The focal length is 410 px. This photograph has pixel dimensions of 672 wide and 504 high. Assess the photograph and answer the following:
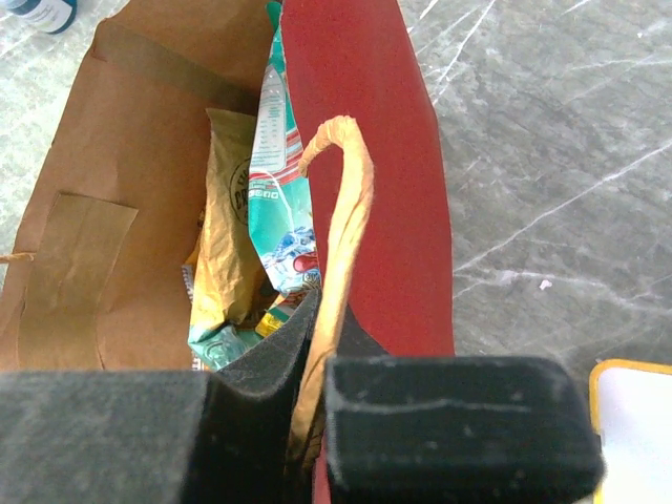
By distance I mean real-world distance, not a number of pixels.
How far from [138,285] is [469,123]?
12.39 inches

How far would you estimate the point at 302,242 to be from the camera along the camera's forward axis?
0.660 ft

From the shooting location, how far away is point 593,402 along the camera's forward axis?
0.322m

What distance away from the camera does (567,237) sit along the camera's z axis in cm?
35.9

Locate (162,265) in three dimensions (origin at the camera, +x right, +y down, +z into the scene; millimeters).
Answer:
(-130, 12, 295)

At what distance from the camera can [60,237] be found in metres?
0.237

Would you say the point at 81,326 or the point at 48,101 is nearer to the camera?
the point at 81,326

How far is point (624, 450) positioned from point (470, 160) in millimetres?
263

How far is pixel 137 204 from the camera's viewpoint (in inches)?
10.41

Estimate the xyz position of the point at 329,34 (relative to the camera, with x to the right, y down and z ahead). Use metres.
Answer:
(-0.006, -0.093, 0.177)

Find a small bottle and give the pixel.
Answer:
(42,11)

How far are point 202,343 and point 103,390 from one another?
0.805 feet

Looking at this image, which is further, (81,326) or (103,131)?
(81,326)

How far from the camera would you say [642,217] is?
34.5cm

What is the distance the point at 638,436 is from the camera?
298 mm

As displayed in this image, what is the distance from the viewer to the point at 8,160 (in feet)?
1.735

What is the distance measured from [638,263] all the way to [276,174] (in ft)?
1.038
